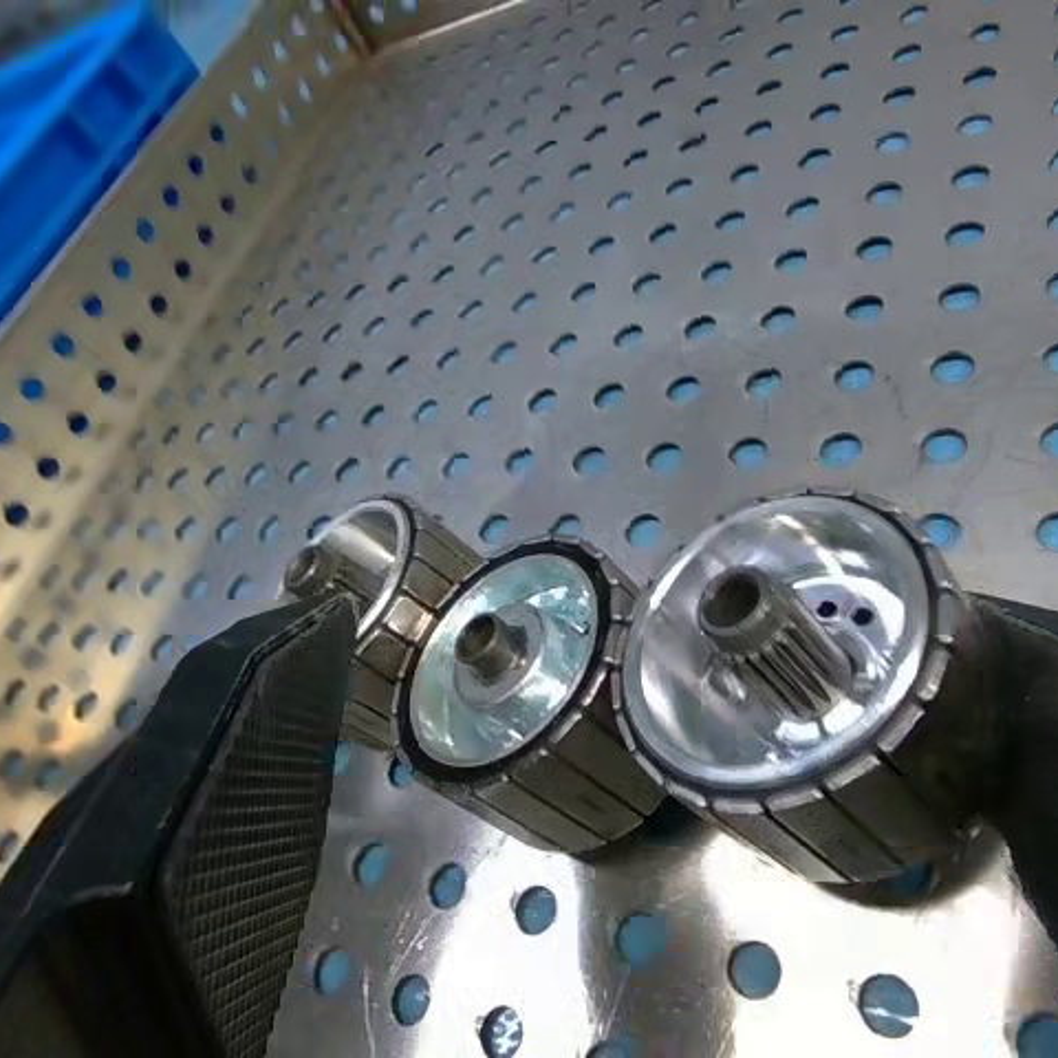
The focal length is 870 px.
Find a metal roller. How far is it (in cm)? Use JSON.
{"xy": [503, 706], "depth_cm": 11.3}
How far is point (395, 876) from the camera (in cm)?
13.6
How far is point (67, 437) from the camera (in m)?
0.241
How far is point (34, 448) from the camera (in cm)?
23.3
